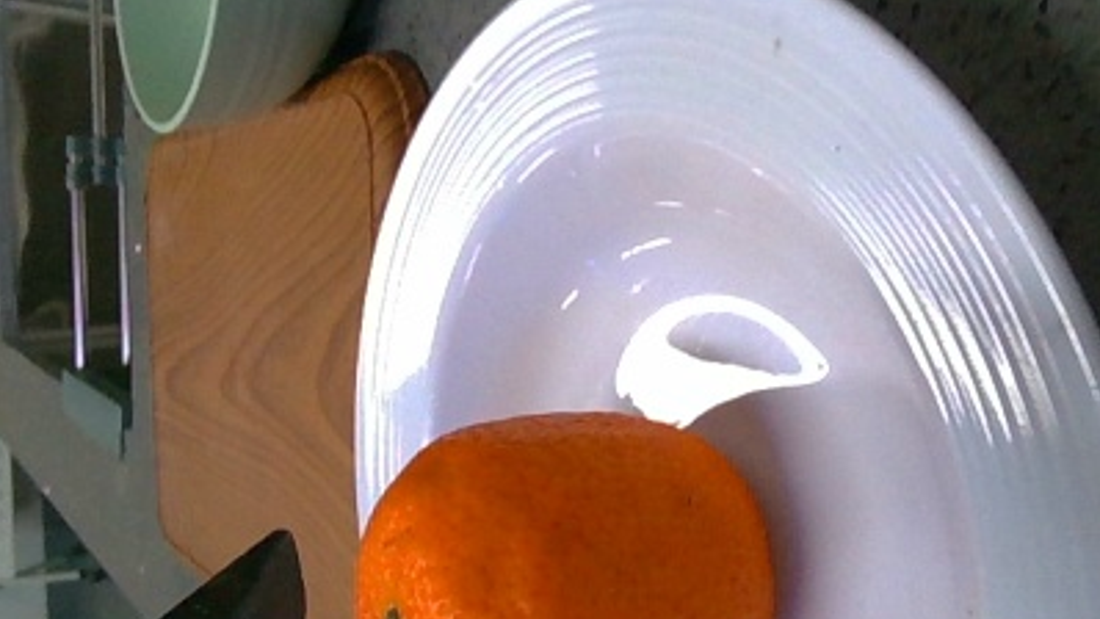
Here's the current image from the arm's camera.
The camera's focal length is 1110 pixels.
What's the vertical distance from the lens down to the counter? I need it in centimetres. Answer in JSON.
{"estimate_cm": 14.8}
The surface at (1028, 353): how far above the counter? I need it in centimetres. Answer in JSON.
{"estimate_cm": 3.5}
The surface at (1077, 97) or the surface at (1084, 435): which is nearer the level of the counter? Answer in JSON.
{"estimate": "surface at (1077, 97)"}
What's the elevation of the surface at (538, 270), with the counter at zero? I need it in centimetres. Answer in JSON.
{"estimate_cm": 1.8}
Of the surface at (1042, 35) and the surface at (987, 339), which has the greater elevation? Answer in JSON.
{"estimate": "surface at (987, 339)"}
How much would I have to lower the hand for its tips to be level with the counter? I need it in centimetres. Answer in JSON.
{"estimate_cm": 8.2}
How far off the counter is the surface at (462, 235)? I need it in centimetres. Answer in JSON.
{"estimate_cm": 2.7}
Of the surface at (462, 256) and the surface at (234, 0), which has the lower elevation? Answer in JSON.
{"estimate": "surface at (462, 256)"}
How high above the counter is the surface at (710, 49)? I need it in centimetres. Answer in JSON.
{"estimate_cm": 3.2}
